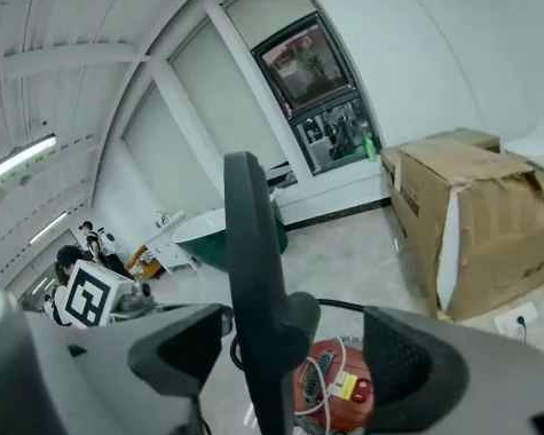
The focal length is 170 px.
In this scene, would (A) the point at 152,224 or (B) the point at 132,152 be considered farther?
(A) the point at 152,224

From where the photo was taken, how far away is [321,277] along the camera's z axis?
3.836ft

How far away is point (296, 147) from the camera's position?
64.02 inches

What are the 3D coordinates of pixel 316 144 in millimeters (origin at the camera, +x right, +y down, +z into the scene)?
(457, -764, 1690)

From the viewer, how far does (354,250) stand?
3.988 ft

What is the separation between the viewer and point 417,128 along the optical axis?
3.248 ft

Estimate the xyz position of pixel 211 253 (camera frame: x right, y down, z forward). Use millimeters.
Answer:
(-582, 342, 1608)

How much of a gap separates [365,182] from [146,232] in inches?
157.07

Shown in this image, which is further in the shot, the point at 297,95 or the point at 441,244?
the point at 297,95

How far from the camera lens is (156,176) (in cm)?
256.1

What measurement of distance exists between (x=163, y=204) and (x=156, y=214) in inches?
8.45

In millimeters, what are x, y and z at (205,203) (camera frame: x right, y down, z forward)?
(-953, -204, 2423)

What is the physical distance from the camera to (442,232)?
35.3 cm

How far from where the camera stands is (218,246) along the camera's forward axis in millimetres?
1554

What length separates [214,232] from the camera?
58.07 inches

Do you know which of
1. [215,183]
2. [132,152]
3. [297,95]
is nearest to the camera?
[297,95]

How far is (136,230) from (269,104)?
3834mm

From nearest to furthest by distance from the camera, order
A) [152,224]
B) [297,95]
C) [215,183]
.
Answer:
[297,95] < [215,183] < [152,224]

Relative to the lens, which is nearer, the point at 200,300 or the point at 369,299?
the point at 369,299

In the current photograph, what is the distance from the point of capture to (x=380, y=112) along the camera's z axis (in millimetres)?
1058

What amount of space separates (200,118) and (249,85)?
0.81m

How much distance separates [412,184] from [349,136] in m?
1.22

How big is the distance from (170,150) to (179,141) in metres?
0.26
